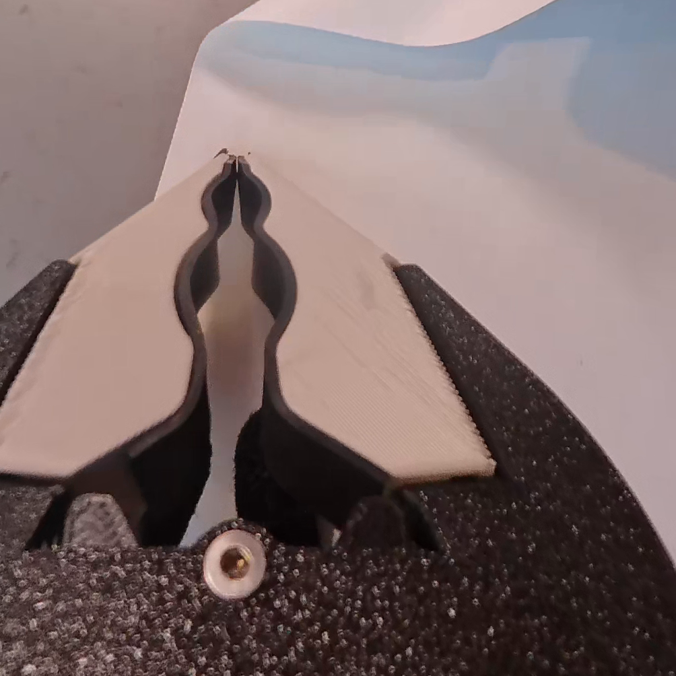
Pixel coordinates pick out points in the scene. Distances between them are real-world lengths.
### Can you estimate how far the point at (458,627) is from the point at (615,195)? Use a full sentence.
The point at (615,195) and the point at (458,627) are 5.5 inches apart.

### Does the point at (450,357) appear deeper in the image than the point at (458,627)? Write 1 for yes and 0 for no.
1

### What is the direct line distance between the point at (328,19) and the point at (450,357)? Use a full sentence.
In the real scene, the point at (328,19) and the point at (450,357) are separated by 4.5 inches, point to point.

